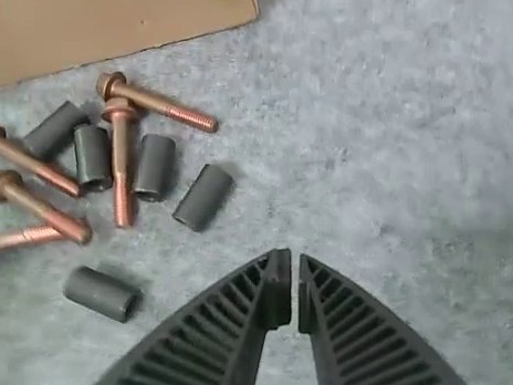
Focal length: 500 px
Q1. Estimate, in the real 3D scene, the distance from the box at 108,7 to the lone sleeve at 104,293. Answer in a sentence.
A1. distance from the box at 108,7 to the lone sleeve at 104,293 is roughly 6 inches

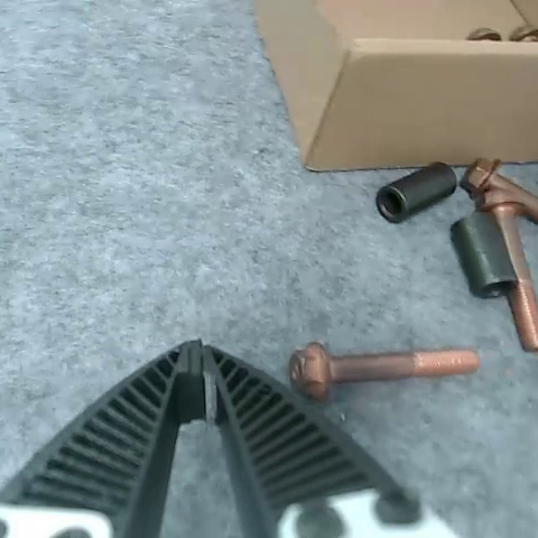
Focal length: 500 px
Q2. Estimate, in the real 3D scene, the distance from the cardboard box at 437,101 to the sleeved bolt at 491,256. Answer in a sentence.
A2. distance from the cardboard box at 437,101 to the sleeved bolt at 491,256 is roughly 3 inches

